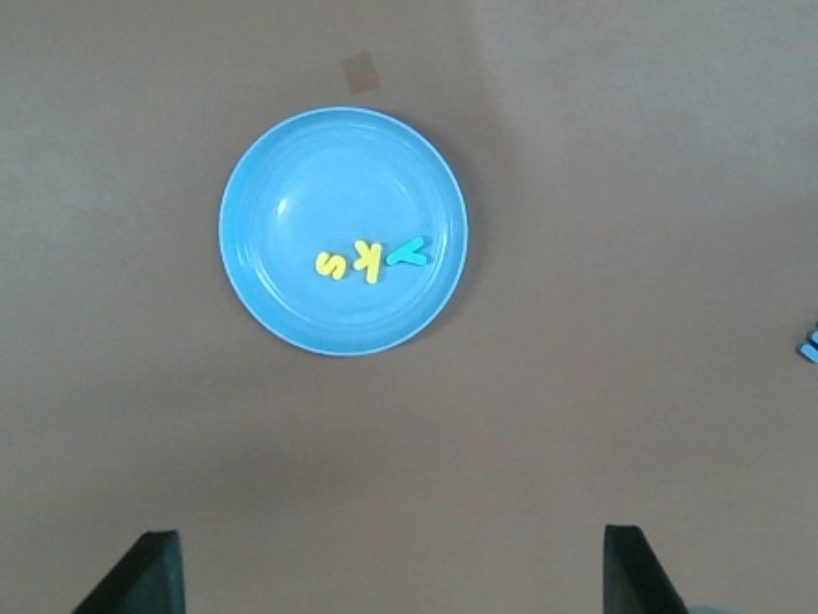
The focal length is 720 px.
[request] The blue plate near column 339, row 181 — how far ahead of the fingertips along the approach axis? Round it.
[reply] 43 centimeters along the approach axis.
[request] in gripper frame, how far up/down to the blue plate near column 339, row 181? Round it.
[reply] Move the gripper 10 centimeters up.
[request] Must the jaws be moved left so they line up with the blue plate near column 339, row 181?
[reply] yes
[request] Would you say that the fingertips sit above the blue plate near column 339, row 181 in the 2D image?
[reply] No.
